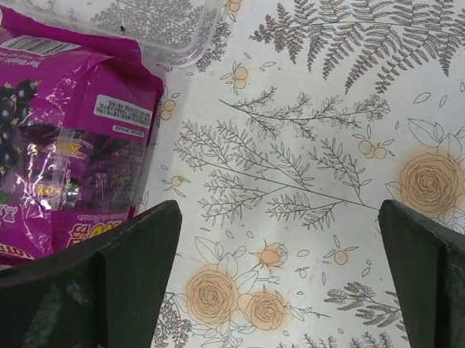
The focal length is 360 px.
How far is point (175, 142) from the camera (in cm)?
27.3
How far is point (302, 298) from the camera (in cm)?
24.7
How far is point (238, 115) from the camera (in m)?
0.265
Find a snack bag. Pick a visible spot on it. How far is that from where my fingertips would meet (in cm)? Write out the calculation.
Where the fingertips would meet: pixel (279, 208), depth ≈ 14.9 cm
Snack bag: pixel (48, 95), depth ≈ 20.9 cm
Forward = object depth − fingertip depth = 20.9 − 14.9 = 6.0 cm
Right of the fingertips ≈ -13.6 cm
Down from the fingertips ≈ -5.9 cm
Distance = √(forward² + right² + down²) = √(6.0² + (-13.6)² + (-5.9)²) = 16.0 cm
